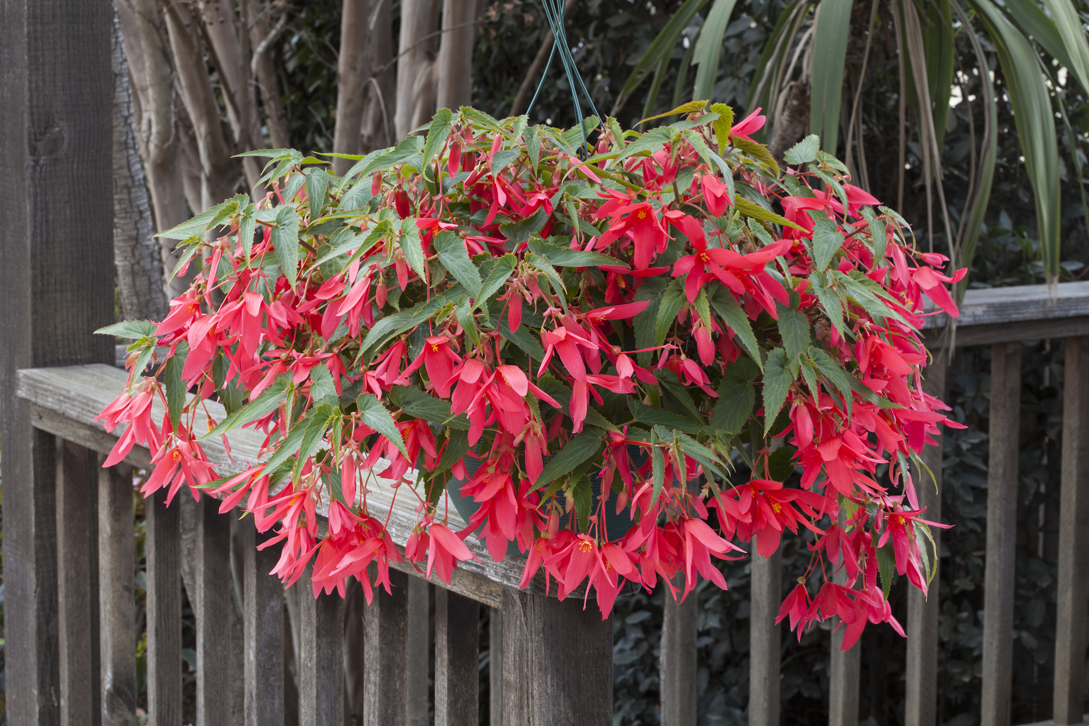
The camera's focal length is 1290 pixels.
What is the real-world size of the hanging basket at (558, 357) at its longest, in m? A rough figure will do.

0.72

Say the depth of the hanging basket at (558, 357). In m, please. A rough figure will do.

1.08

